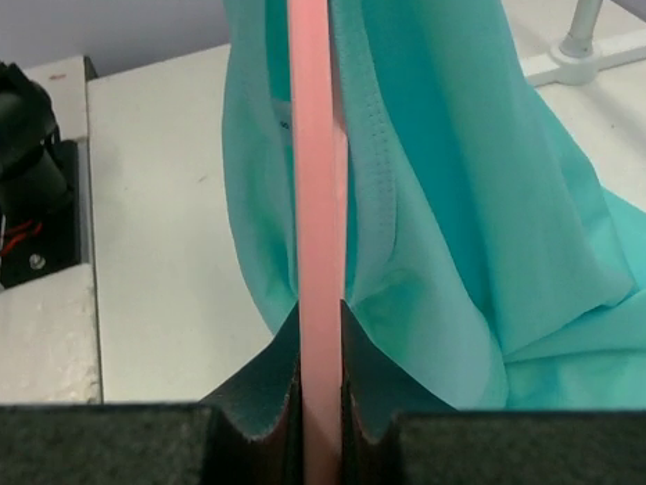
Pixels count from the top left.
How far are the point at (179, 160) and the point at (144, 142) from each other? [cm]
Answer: About 6.0 centimeters apart.
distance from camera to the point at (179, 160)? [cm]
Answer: Around 59.6 centimeters.
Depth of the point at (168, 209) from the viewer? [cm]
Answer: Around 54.7 centimeters.
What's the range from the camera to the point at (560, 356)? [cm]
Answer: Roughly 38.4 centimeters from the viewpoint.
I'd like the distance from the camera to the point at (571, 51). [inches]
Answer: It's roughly 23.5 inches from the lens.
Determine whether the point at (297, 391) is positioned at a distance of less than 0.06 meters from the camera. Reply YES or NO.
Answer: NO
